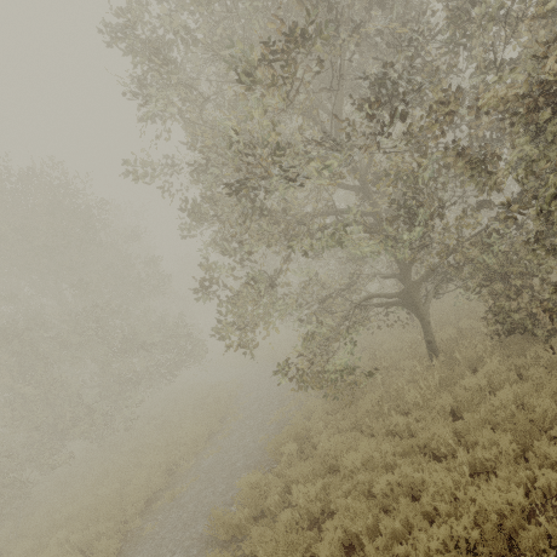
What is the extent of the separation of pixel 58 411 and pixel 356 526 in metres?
15.5

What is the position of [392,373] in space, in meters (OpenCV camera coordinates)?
(3.38, 2.83, 10.81)

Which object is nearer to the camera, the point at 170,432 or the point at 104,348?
the point at 170,432

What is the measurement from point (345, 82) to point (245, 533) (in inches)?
428

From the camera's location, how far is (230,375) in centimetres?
2435

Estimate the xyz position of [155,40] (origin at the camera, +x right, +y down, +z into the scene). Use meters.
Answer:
(-2.33, -4.58, 8.52)

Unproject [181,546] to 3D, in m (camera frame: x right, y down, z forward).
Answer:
(-1.97, 5.51, 7.57)

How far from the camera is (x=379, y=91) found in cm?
606

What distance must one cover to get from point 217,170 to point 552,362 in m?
8.26

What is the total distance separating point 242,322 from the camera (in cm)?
1065

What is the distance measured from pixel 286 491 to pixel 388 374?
14.8ft

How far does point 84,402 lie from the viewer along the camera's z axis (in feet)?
53.3

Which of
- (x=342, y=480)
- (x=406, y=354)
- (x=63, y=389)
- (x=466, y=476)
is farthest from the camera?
(x=63, y=389)

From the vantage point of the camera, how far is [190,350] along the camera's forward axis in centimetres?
2204

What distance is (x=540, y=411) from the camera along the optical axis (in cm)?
574

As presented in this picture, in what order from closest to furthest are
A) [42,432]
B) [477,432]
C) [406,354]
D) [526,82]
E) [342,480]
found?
[526,82] → [477,432] → [342,480] → [406,354] → [42,432]

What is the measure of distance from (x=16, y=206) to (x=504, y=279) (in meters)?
19.6

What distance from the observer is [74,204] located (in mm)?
20893

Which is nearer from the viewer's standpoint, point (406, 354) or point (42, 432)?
point (406, 354)

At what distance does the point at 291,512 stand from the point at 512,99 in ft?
23.2

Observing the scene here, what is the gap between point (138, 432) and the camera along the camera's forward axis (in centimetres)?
1757

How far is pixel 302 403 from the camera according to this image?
1287cm

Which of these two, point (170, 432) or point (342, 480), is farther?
point (170, 432)
